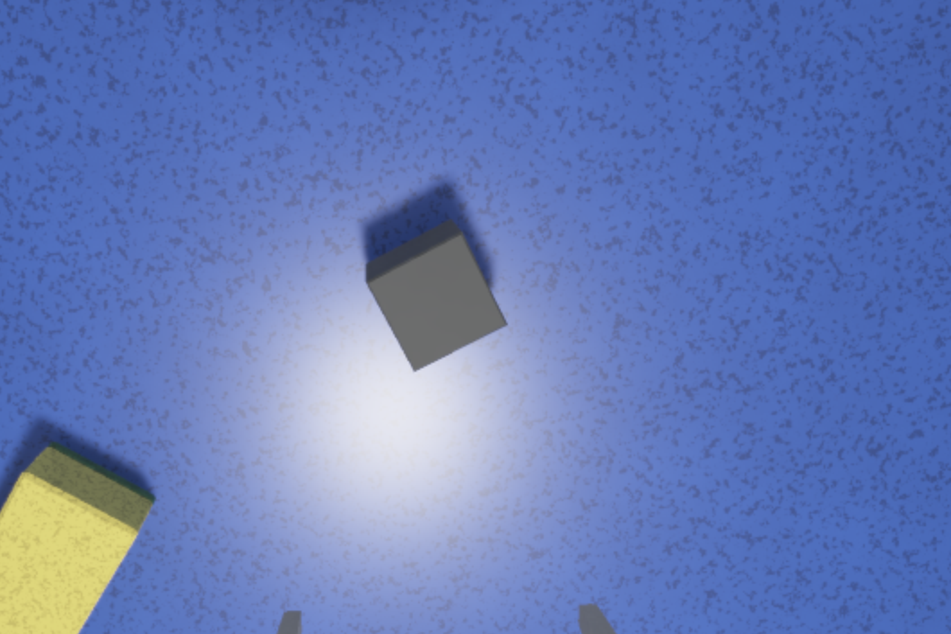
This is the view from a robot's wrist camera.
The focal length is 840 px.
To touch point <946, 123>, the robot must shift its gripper 23.2cm to the right, 7.2cm up and 25.1cm forward.
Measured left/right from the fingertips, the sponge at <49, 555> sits 15.1cm to the left.
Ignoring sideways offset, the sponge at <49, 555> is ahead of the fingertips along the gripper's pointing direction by 21.0cm.
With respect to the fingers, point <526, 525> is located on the right.
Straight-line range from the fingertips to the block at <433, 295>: 20.8cm.
